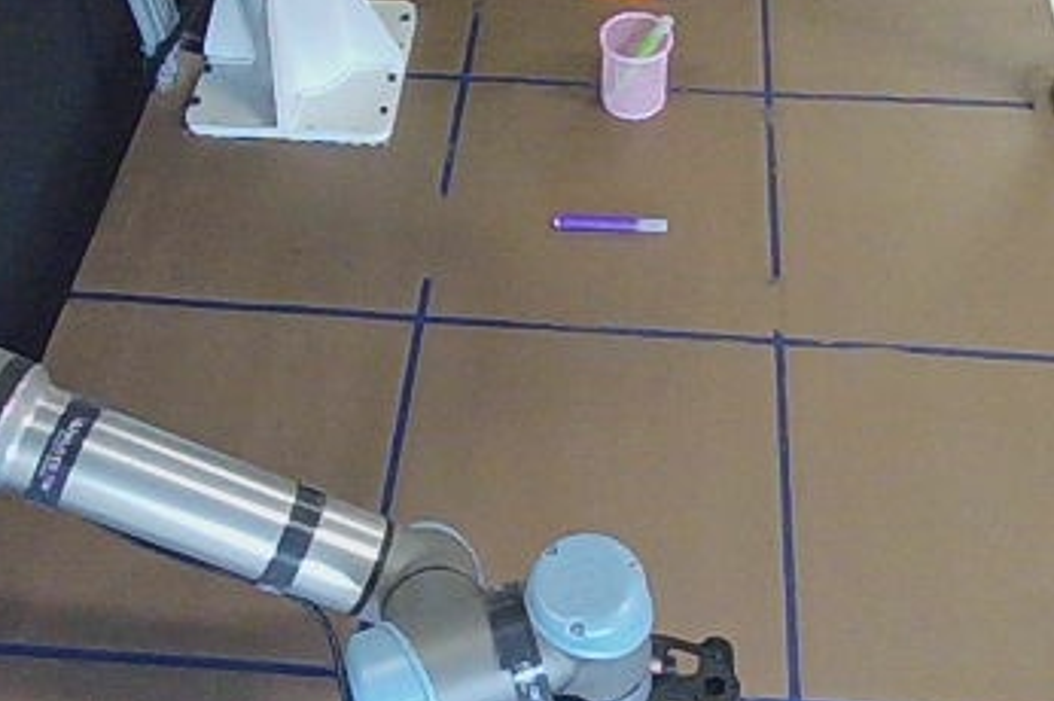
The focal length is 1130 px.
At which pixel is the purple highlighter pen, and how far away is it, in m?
(619, 224), 1.327 m
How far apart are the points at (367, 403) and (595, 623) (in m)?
0.572
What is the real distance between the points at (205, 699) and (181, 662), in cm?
4.5
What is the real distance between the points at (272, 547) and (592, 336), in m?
0.536
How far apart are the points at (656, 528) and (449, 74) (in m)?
0.704
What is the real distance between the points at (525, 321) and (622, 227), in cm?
17.6
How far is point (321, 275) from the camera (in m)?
1.290
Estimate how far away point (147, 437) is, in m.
0.765
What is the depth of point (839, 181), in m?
1.382
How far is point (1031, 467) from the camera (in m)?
1.150
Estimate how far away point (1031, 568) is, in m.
1.083
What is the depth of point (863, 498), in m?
1.125
